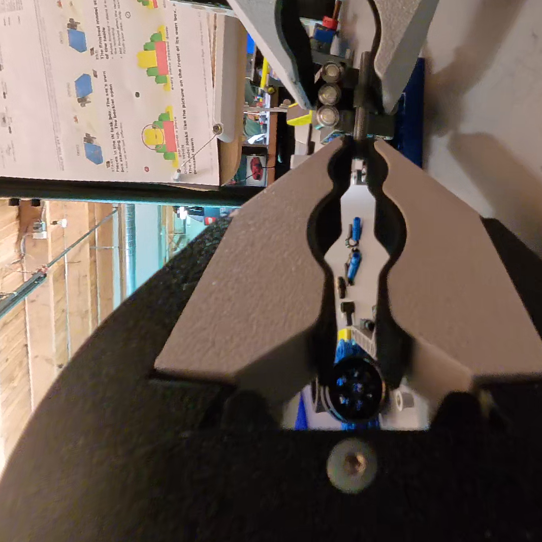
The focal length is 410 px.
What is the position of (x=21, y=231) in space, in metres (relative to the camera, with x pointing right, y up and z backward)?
(-2.906, 0.608, -5.672)

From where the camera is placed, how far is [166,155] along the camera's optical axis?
49.3cm

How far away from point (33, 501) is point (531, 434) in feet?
0.210

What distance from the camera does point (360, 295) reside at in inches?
10.36

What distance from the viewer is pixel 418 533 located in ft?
0.161

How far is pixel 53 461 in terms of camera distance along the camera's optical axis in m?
0.067

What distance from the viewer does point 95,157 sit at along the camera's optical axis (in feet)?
1.775

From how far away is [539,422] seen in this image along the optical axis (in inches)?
2.25

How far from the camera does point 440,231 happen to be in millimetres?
87

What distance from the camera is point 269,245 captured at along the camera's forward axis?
0.300ft

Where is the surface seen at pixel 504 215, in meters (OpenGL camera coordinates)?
(0.066, 0.016, -0.105)

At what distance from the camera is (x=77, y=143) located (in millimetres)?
545

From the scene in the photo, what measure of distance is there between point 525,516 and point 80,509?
5.1 cm

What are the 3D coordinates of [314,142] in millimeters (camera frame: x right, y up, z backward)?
(52, 153, -459)

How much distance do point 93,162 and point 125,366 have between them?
1.742 ft
